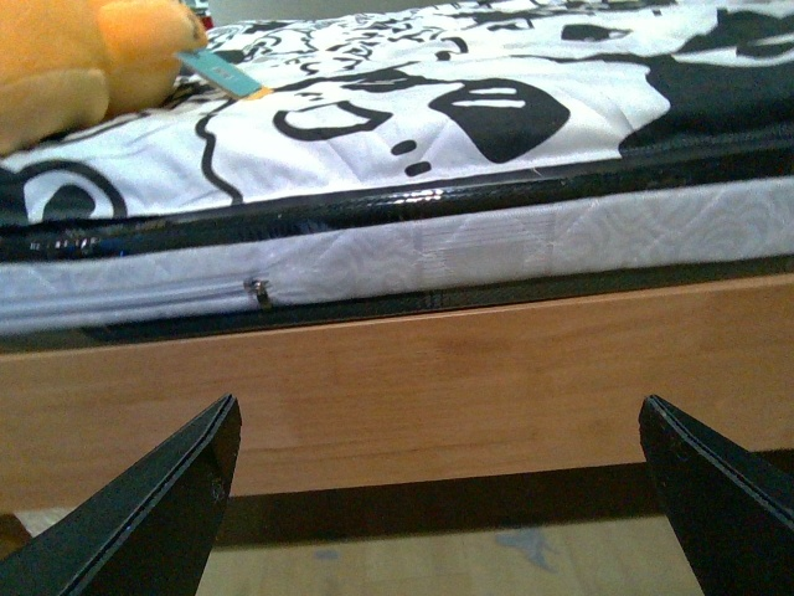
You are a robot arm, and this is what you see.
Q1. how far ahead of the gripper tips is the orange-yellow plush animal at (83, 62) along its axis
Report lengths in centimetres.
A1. approx. 30.6 centimetres

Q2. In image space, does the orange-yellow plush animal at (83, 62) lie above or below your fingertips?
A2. above

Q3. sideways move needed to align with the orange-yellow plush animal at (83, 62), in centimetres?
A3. 23.0 centimetres to the left

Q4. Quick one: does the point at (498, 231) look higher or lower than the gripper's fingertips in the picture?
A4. higher

